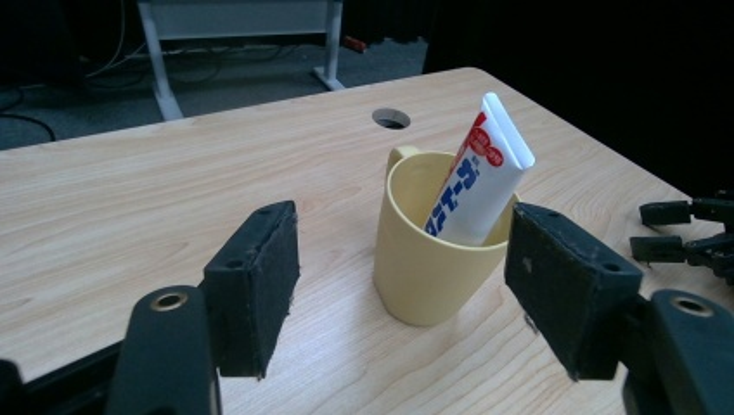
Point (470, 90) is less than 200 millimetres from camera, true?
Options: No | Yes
No
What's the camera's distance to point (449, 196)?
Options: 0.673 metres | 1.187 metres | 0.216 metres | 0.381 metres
0.216 metres
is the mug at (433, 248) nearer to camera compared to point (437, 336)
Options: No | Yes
Yes
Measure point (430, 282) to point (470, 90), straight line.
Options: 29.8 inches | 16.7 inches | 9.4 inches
16.7 inches
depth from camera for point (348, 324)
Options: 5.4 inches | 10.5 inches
10.5 inches
